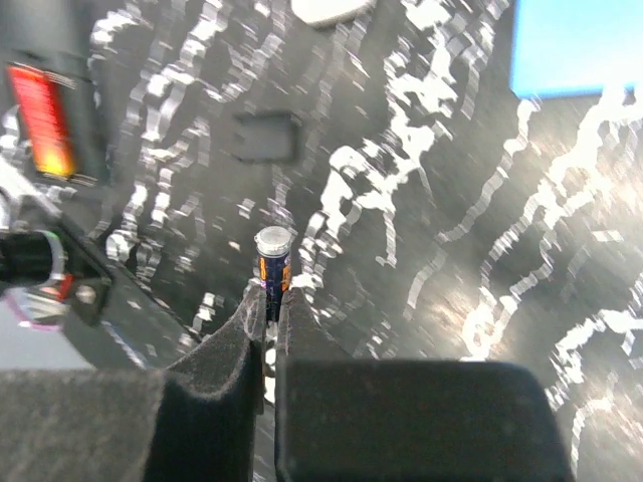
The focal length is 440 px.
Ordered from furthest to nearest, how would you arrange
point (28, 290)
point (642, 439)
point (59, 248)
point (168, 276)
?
point (28, 290)
point (59, 248)
point (168, 276)
point (642, 439)

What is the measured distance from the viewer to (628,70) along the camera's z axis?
24.5cm

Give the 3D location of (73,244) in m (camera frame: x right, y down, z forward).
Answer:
(-0.283, 0.004, 0.480)

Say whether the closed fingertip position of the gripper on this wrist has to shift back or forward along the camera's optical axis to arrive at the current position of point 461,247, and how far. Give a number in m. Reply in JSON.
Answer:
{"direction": "forward", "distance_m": 0.143}

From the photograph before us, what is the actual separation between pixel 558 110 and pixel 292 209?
0.192 metres

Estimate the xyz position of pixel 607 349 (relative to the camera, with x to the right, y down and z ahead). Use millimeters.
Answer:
(164, 63, 256)

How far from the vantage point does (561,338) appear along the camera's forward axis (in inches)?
10.51

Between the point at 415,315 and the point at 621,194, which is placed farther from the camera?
the point at 415,315

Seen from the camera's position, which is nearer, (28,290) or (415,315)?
(415,315)

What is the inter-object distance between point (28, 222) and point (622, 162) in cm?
60.7

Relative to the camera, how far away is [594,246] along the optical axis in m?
0.258

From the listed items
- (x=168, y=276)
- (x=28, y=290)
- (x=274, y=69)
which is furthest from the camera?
(x=28, y=290)

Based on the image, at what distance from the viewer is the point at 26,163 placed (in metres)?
0.526

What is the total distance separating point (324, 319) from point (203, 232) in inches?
5.55

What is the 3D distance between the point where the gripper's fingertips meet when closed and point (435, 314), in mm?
181

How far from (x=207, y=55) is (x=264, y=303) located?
1.086 feet

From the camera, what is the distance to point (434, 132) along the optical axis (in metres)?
0.297

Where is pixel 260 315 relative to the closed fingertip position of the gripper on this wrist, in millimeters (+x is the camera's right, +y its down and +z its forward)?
(0, 0, -37)

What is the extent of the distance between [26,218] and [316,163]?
16.49 inches

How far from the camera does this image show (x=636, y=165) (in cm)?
24.8

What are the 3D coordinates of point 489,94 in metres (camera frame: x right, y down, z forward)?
(0.106, -0.092, 0.281)

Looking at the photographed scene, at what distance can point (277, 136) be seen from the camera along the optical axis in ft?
1.160

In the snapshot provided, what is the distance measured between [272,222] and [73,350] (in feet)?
1.051

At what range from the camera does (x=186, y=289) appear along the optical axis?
40.7cm

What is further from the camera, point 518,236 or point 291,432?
point 518,236

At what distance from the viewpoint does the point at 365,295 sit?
32.4 centimetres

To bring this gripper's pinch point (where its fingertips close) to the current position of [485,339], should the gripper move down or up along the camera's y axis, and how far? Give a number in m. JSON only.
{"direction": "down", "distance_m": 0.045}
